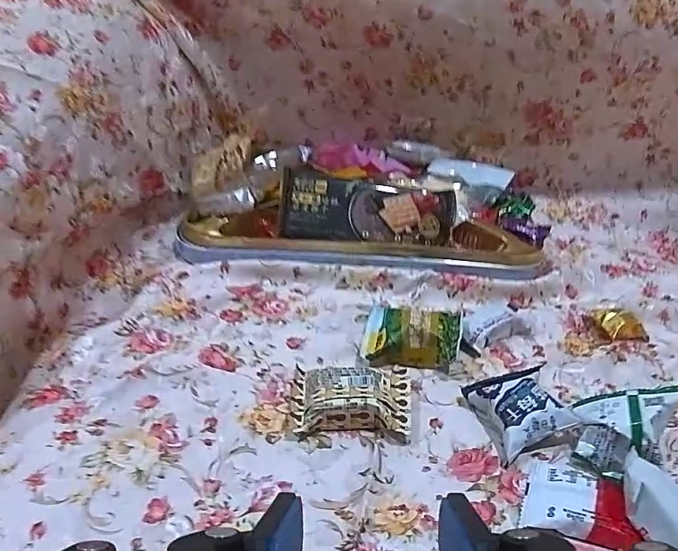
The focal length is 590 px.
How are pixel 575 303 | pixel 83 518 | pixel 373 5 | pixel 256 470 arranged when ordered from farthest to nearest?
pixel 373 5, pixel 575 303, pixel 256 470, pixel 83 518

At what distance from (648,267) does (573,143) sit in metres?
0.15

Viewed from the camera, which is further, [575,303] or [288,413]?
[575,303]

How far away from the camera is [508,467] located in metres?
0.31

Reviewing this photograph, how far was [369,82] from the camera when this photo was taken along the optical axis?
0.59 meters

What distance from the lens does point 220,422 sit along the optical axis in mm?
329

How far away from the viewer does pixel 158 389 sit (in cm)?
35.0

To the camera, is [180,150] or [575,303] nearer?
[575,303]

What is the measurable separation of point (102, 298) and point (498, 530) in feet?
1.11

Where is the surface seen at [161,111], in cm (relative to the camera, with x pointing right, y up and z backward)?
(-16.6, 15.8, -52.4)

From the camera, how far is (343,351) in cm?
39.4

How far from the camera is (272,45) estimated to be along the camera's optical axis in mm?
577

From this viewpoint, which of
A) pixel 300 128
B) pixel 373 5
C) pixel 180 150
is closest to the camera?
pixel 373 5

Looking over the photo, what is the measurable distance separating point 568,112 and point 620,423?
0.38 meters

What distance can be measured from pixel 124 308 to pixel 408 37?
352 millimetres

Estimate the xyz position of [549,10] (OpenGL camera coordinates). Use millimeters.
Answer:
(188, 253, -483)

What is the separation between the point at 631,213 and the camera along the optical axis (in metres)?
0.60

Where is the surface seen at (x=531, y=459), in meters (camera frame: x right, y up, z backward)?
(0.111, -0.104, -0.313)

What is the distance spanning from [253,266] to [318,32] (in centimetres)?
25.1

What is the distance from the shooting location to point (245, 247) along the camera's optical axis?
18.46 inches

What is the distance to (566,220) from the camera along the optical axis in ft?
1.99

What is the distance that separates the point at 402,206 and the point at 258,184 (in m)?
0.13

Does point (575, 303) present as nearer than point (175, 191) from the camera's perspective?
Yes
